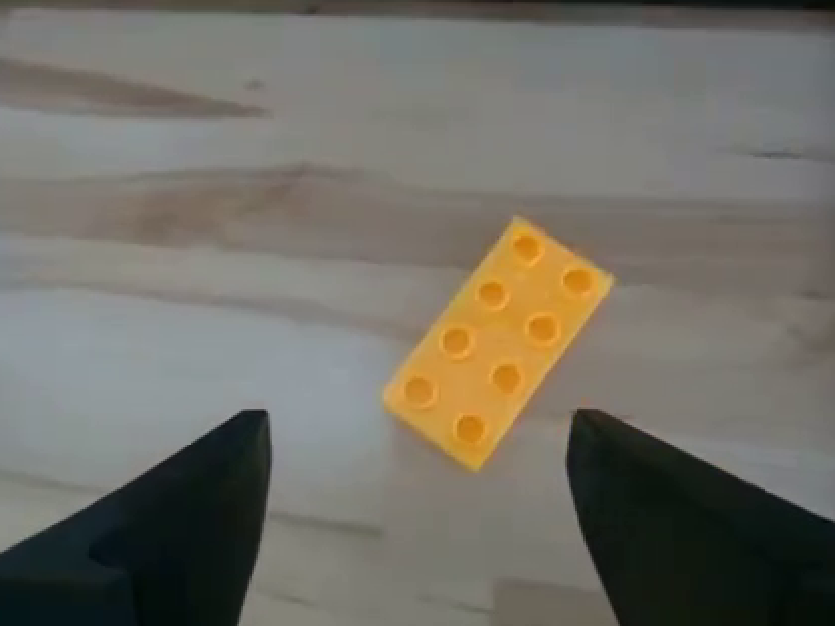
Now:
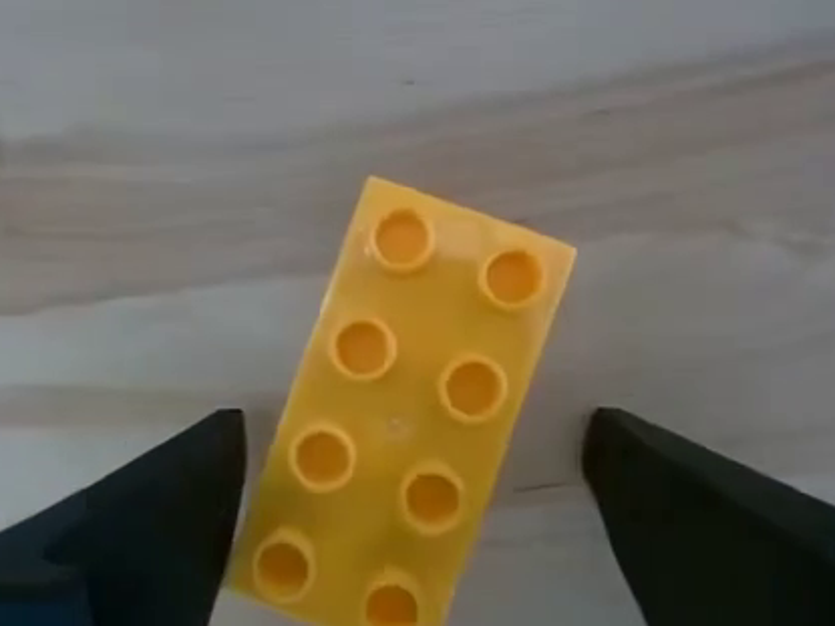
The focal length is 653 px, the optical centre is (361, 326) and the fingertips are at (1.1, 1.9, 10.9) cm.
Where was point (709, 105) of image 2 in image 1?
[707, 227]
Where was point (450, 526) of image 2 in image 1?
[512, 394]
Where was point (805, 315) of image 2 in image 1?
[747, 351]
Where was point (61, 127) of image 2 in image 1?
[343, 164]
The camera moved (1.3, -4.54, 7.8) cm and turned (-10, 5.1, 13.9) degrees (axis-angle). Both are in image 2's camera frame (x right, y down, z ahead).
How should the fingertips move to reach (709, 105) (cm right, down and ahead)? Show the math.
Match in image 1: (707, 227)
Lens distortion: small
Corrected for the turn = (707, 227) rotated by (10, -5.1, -13.9) degrees = (605, 38)
Parallax in x = 605 - 709 = -104 px
Pixels from centre = 605 - 361 = 244 px
Depth = (focal length * move right - pixels from centre * move ahead) / parallax = (653 * 1.3 - 244 * 7.8) / (-104) = (848.9 - 1903.2) / (-104) = -1054.3 / (-104) = 10.1 cm
Right of the camera = (x - centre x) * depth / focal length = (709 - 361) * 10.1 / 653 = 5.4 cm
Down from the camera = (y - centre y) * depth / focal length = (105 - 326) * 10.1 / 653 = -3.4 cm
Offset = (right, down, depth) - fingertips = (5.4, -3.4, 10.1) - (1.1, 1.9, 10.9) = (4.3, -5.3, -0.8) cm
Between the fingers? no
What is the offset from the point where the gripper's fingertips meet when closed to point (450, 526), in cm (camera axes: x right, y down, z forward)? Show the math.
Match in image 1: (512, 394)
Lens distortion: small
Corrected for the turn = (512, 394) rotated by (10, -5.1, -13.9) degrees = (450, 250)
Parallax in y = 250 - 526 = -276 px
Pixels from centre = 250 - 326 = -76 px
Depth = (focal length * move down - pixels from centre * move ahead) / parallax = (653 * (-4.54) - (-76) * 7.8) / (-276) = (-2964.62 - (-592.8)) / (-276) = -2371.82 / (-276) = 8.6 cm
Right of the camera = (x - centre x) * depth / focal length = (450 - 361) * 8.6 / 653 = 1.2 cm
Down from the camera = (y - centre y) * depth / focal length = (526 - 326) * 8.6 / 653 = 2.6 cm
Offset = (right, down, depth) - fingertips = (1.2, 2.6, 8.6) - (1.1, 1.9, 10.9) = (0.1, 0.7, -2.3) cm
Between the fingers? yes
